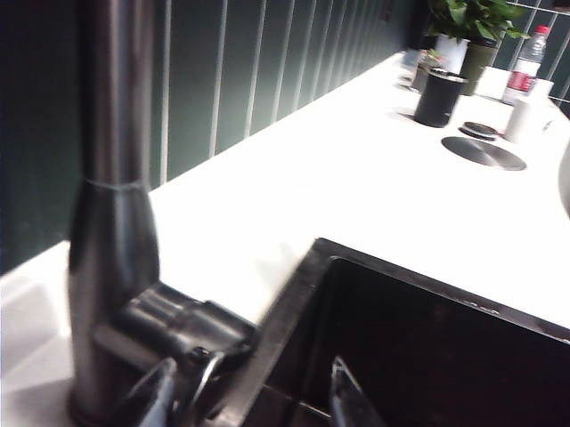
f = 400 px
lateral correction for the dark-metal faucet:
left
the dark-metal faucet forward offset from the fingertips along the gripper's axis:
6 cm
